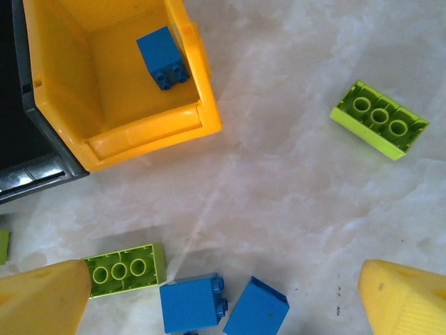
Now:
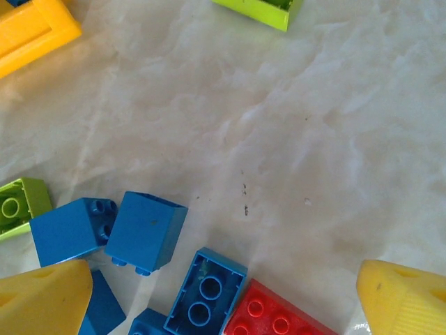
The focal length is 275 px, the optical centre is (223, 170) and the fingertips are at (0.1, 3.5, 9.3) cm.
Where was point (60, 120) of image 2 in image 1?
[181, 191]
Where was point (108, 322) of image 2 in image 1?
out of view
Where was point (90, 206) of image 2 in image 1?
[213, 286]
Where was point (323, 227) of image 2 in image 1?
out of view
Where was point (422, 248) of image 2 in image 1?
out of view
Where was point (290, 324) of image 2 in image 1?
out of view
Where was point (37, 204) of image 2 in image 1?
[160, 268]
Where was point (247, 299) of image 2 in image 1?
out of view
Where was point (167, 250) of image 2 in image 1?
out of view
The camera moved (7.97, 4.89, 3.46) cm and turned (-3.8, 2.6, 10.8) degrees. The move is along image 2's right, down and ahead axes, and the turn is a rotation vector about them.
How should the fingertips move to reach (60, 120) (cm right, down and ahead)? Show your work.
Same point in image 1: (181, 191)
Lens distortion: small
Corrected for the turn = (181, 191) rotated by (3.8, -2.6, -10.8) degrees = (171, 182)
Parallax in x = 171 − 60 = 111 px
Pixels from centre = 171 − 223 = -52 px
Depth = (focal length × move right − pixels from centre × move ahead) / parallax = (275 × 7.97 − (-52) × 3.46) / 111 = (2191.75 − (-179.92)) / 111 = 2371.67 / 111 = 21.4 cm
Right of the camera = (x − centre x) × depth / focal length = (60 − 223) × 21.4 / 275 = -12.7 cm
Down from the camera = (y − centre y) × depth / focal length = (120 − 170) × 21.4 / 275 = -3.9 cm
From the fingertips = (right, down, depth) − fingertips = (-12.7, -3.9, 21.4) − (0.1, 3.5, 9.3) = (-12.8, -7.4, 12.1) cm
Would closing now pinch that exact spot? no
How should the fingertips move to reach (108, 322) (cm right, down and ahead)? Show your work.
Same point in image 1: out of view, so can't triangulate
Depth by eye ≈ 16.6 cm
Right of the camera = (x − centre x) × depth / focal length = (108 − 223) × 16.6 / 275 = -6.9 cm
Down from the camera = (y − centre y) × depth / focal length = (322 − 170) × 16.6 / 275 = 9.2 cm
From the fingertips = (right, down, depth) − fingertips = (-6.9, 9.2, 16.6) − (0.1, 3.5, 9.3) = (-7.0, 5.7, 7.3) cm
Would closing now pinch that exact spot? no
